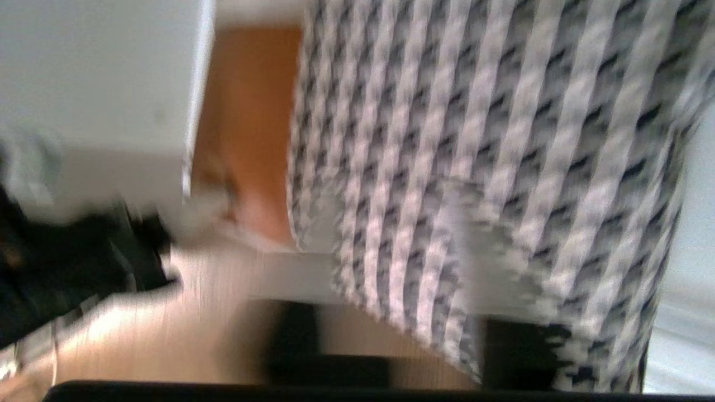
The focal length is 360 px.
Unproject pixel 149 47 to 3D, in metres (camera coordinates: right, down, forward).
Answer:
(-0.302, -0.222, 0.509)

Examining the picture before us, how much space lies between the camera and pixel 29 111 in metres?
0.428

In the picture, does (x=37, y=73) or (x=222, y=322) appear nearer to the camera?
(x=37, y=73)

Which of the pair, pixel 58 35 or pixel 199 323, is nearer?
pixel 58 35

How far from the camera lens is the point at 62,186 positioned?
0.485 m

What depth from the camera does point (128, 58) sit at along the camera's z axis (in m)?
0.492

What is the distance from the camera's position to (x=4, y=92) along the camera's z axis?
0.407 meters

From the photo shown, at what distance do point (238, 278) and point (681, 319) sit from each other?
1.910 ft

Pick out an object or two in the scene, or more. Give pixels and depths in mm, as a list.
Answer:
- white board [95, 73]: 467 mm

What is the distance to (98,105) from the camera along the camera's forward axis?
480 mm

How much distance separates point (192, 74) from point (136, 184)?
19.5 cm

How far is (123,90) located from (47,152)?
12.5cm

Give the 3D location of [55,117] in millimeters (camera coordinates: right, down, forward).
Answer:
(-387, -107, 448)

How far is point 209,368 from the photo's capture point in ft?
2.233

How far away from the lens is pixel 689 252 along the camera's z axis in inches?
9.32

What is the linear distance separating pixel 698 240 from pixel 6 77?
26.43 inches

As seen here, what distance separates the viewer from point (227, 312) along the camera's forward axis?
648 mm
